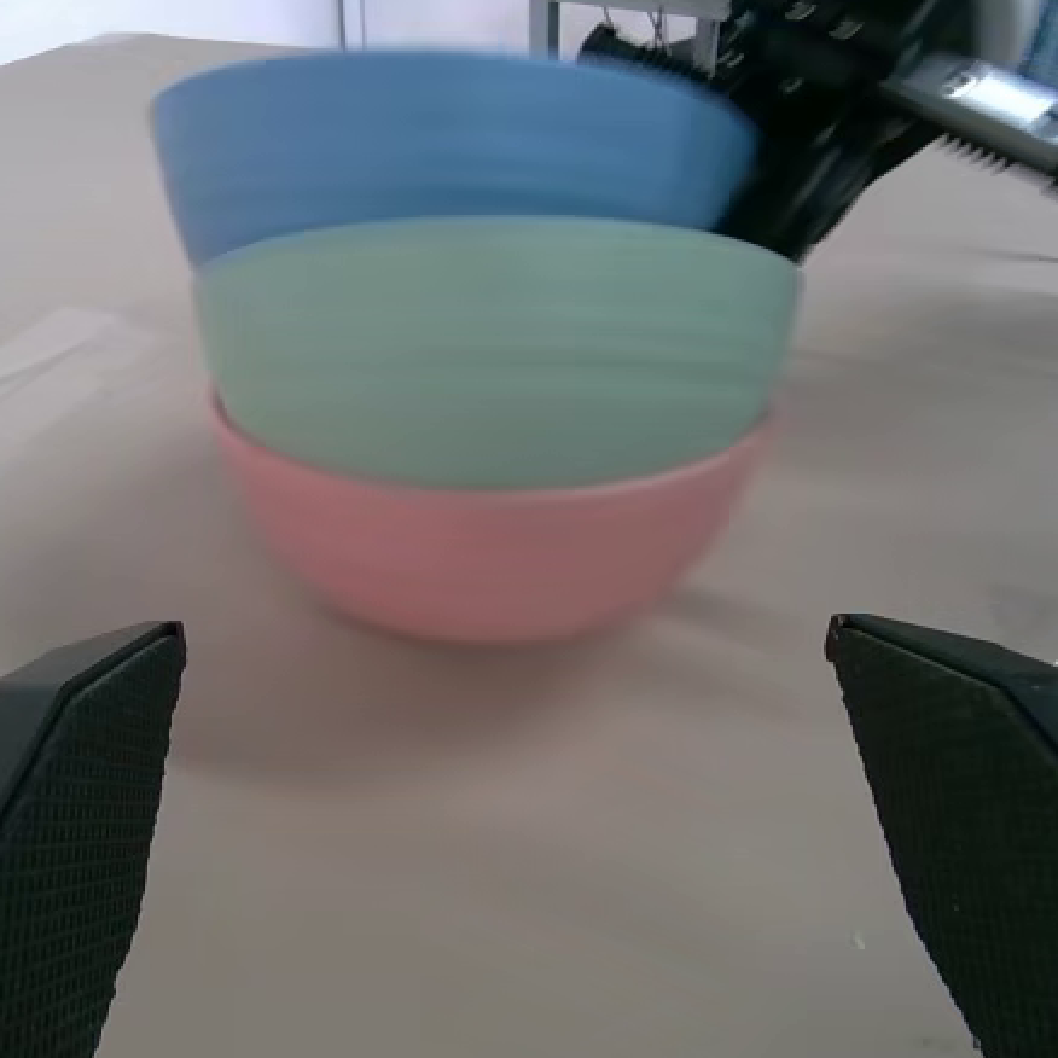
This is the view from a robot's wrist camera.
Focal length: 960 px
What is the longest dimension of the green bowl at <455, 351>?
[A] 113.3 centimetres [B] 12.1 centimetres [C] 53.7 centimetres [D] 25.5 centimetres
B
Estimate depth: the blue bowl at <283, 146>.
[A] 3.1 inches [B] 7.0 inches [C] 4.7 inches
B
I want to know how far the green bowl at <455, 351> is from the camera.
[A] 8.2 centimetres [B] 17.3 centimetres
B
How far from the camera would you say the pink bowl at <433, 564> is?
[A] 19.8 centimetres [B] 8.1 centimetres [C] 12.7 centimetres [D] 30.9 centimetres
A
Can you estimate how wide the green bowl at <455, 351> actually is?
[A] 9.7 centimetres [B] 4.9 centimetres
B
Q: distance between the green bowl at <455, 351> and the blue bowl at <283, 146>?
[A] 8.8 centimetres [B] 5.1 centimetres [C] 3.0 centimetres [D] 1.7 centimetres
B
